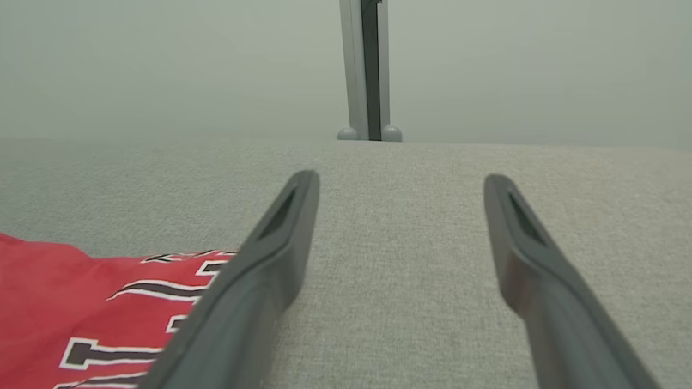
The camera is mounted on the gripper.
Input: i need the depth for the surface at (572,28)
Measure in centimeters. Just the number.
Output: 63.9
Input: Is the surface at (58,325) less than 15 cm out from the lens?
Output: no
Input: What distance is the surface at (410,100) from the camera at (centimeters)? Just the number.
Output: 76.0
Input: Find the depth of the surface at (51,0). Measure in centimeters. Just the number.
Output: 79.8
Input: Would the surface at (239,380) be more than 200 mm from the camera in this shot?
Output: no
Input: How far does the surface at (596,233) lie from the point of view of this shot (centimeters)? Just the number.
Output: 28.2
